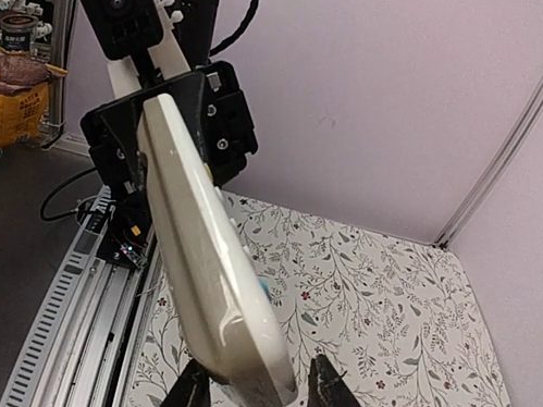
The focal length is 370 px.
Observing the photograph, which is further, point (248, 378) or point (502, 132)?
point (502, 132)

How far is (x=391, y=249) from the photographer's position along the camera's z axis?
834 mm

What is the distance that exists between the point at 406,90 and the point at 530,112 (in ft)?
1.095

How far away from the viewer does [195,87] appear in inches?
7.15

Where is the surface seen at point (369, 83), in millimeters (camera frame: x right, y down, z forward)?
(199, -238, 700)

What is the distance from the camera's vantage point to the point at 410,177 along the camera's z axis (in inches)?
33.46

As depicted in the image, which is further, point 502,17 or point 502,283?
point 502,283

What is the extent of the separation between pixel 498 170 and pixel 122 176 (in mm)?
883

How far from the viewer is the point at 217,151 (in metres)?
0.210

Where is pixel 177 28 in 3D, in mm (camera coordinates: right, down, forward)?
(-70, -131, 251)

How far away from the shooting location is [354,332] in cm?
61.9

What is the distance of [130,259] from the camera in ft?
1.855

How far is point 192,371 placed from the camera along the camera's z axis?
0.084m

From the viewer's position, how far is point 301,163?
0.821m

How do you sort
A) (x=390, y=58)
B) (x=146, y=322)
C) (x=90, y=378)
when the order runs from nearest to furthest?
(x=90, y=378) → (x=146, y=322) → (x=390, y=58)

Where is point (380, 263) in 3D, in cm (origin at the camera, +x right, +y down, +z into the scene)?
(23.8, 13.3, 78.5)

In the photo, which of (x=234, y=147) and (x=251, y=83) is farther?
(x=251, y=83)

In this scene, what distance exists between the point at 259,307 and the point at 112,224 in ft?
1.914

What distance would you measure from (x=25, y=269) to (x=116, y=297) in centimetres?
15.6

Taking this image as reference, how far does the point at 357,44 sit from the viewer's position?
0.648m

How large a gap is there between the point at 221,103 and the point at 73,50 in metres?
0.600

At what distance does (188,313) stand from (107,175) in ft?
0.545

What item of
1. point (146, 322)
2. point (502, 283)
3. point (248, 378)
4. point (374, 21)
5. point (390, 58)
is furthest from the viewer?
point (502, 283)
